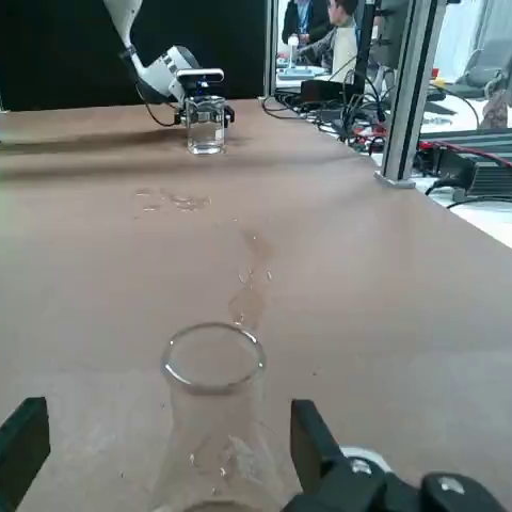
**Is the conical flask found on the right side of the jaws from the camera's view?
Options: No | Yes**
Yes

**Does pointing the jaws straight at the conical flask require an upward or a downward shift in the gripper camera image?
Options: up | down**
down

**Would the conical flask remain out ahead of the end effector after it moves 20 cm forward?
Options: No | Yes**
No

